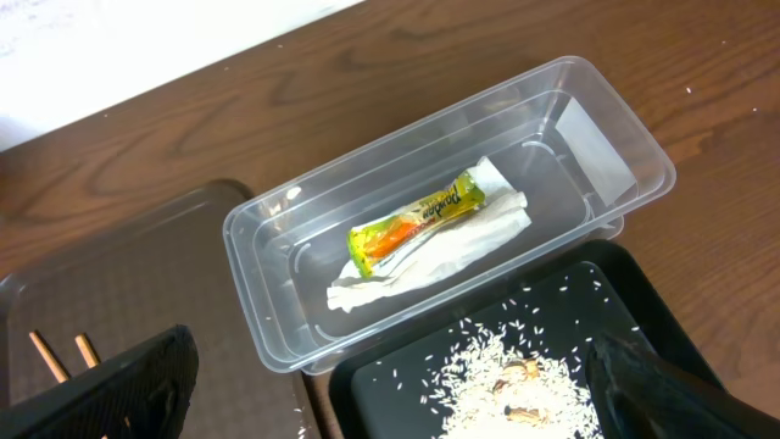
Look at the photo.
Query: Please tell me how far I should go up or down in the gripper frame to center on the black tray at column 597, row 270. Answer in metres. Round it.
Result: Down 0.12m
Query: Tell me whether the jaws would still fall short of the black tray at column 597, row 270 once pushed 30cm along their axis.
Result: No
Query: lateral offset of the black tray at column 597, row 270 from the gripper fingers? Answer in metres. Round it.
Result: Right 0.19m
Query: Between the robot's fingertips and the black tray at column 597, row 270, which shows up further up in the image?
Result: The black tray at column 597, row 270
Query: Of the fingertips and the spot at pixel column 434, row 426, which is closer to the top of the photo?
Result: The fingertips
